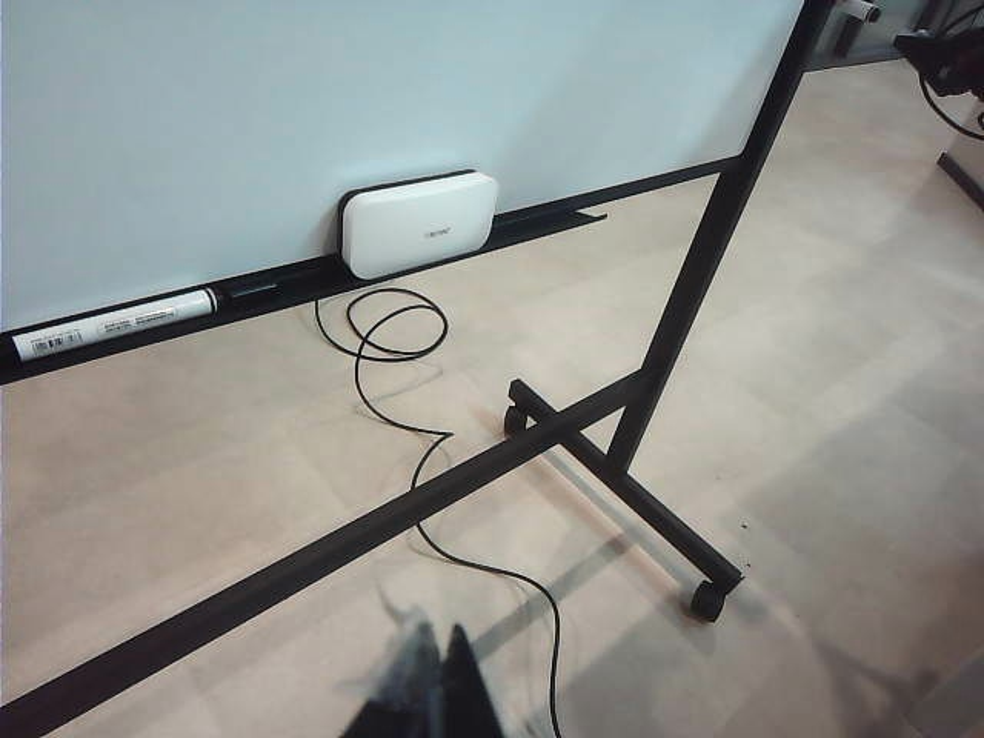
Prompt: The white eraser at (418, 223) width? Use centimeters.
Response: roughly 6.2cm

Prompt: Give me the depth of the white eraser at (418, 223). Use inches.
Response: roughly 19.6in

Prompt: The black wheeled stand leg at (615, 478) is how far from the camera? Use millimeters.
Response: roughly 1194mm

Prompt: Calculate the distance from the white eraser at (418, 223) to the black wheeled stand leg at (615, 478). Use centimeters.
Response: roughly 79.5cm

